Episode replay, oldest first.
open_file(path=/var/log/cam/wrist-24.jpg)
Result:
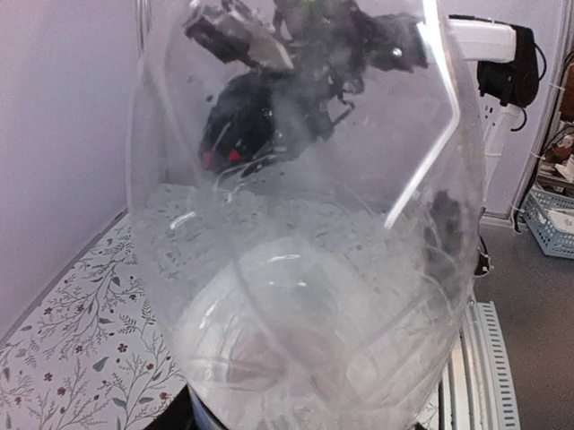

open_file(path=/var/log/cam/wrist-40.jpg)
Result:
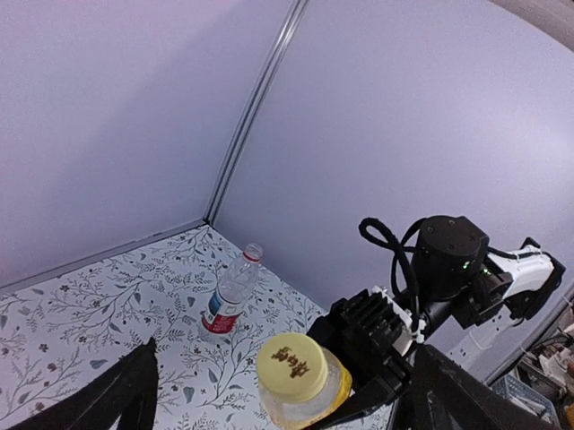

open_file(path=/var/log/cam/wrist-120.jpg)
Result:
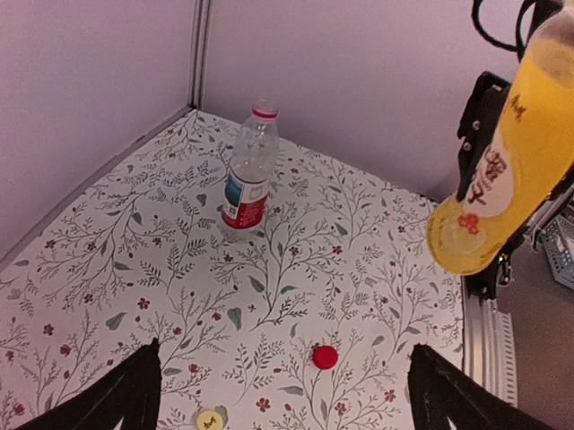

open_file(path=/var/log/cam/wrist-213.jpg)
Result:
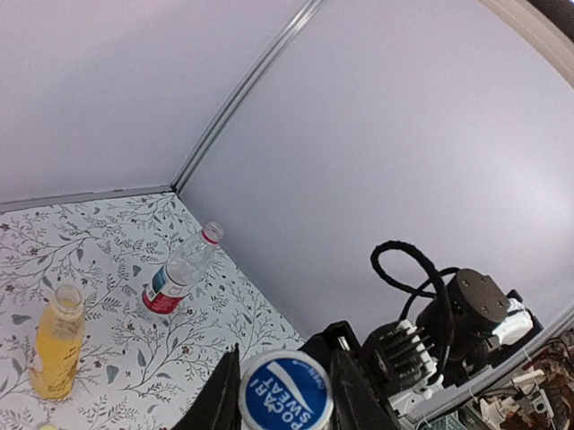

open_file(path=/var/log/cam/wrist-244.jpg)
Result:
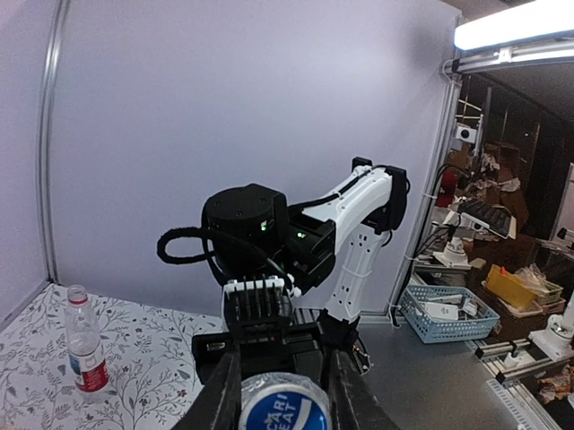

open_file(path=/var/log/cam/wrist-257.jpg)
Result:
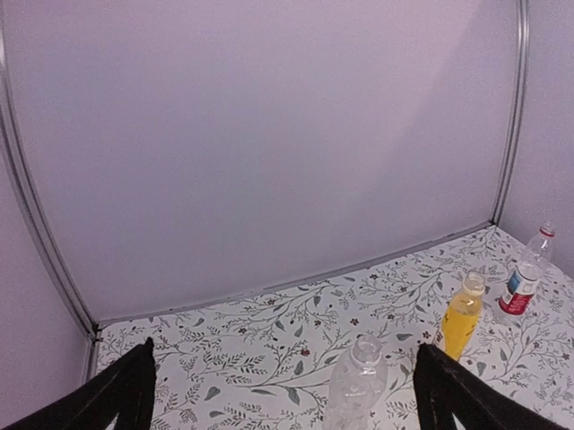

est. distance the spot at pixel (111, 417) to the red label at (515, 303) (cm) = 62.9
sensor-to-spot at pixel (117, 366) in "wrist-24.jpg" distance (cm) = 36.9
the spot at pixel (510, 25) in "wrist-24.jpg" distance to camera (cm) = 29.0
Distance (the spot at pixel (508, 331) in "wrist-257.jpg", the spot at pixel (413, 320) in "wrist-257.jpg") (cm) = 20.7
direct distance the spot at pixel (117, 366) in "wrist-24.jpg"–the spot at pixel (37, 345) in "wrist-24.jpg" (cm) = 17.4
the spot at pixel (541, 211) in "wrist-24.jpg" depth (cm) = 59.0
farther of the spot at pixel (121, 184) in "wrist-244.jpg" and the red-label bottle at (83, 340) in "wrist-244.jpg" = spot at pixel (121, 184) in "wrist-244.jpg"
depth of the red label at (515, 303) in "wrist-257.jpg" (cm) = 44.7
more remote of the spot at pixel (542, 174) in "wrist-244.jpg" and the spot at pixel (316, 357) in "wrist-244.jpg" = spot at pixel (542, 174) in "wrist-244.jpg"
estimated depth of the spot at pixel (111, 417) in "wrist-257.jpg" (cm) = 6.2
